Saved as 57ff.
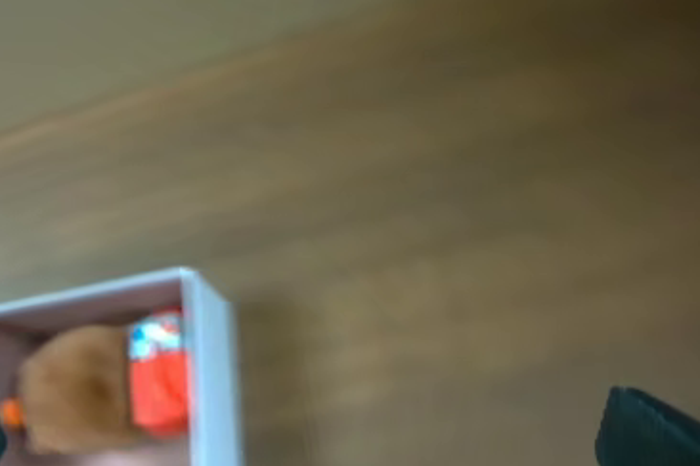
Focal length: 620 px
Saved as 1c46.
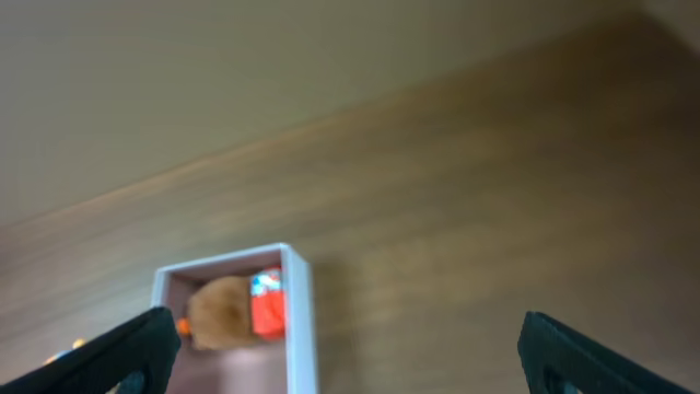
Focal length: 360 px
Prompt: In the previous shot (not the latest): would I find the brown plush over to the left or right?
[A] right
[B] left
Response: B

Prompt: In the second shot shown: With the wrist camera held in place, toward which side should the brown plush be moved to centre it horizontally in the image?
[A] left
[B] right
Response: B

